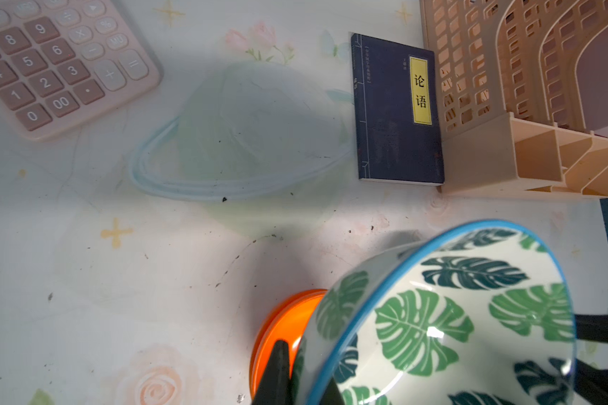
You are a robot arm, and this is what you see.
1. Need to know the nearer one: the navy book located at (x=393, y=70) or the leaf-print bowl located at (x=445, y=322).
The leaf-print bowl.
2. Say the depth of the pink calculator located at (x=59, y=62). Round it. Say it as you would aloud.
Eight inches.
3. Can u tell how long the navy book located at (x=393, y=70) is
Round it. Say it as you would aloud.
Seven inches.
